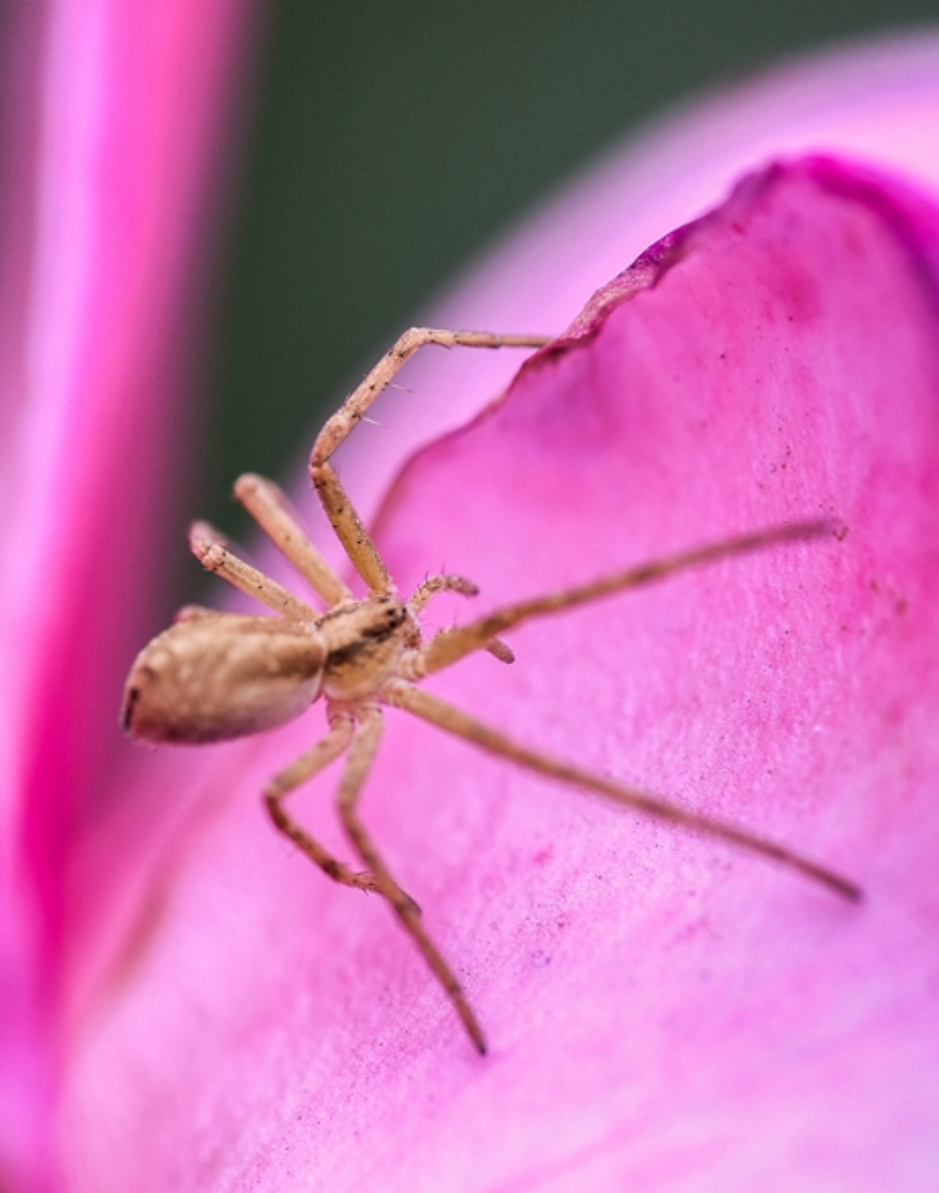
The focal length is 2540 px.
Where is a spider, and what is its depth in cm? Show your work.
Position in the image: (373, 664)
Edges: (184, 609), (856, 890)
Apparent size = √((856 − 184)² + (890 − 609)²) = 728 px
True size ≈ 1.4 cm
Distance = focal length × true size / apparent size = 2540 × 1.4 / 728 = 4.9 cm
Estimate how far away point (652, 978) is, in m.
0.036
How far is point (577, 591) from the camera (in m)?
0.042
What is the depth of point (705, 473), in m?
0.039
